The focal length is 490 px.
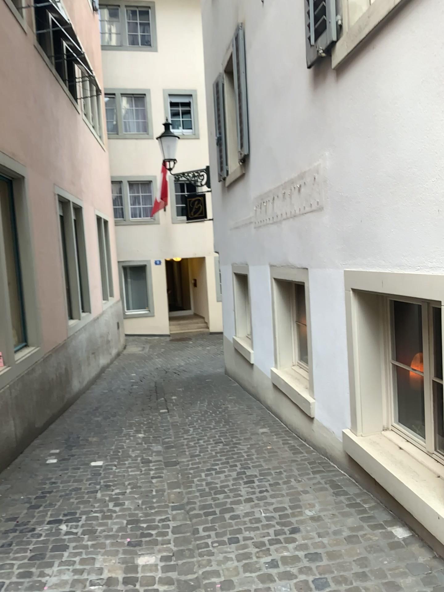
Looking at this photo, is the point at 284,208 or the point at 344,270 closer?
the point at 344,270

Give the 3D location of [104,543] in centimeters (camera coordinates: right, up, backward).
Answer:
(-68, -148, -288)

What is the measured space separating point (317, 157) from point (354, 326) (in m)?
1.34

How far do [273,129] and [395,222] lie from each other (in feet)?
7.71

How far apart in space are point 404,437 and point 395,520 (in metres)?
0.58

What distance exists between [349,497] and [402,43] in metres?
2.69

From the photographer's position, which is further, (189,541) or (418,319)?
(418,319)

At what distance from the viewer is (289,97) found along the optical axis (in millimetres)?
4164

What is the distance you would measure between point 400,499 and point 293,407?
2.00 metres

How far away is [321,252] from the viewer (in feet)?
12.5

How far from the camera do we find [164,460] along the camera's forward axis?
4.30 metres

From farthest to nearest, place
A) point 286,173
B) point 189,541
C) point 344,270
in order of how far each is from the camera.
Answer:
point 286,173 → point 344,270 → point 189,541

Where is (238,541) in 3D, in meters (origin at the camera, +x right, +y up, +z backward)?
(0.10, -1.44, -2.82)

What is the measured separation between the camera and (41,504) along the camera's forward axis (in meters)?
3.48

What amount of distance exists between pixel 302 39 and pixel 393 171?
1.63 metres

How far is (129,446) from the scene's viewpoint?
15.7 ft

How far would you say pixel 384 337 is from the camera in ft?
11.4

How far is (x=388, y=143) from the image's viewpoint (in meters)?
2.67

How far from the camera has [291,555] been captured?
2.64 metres

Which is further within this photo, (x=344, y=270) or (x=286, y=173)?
(x=286, y=173)

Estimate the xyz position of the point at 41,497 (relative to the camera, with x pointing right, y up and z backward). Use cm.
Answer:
(-132, -152, -362)

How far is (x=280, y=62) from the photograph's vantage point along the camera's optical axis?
424 centimetres

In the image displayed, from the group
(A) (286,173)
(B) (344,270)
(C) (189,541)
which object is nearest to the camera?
(C) (189,541)
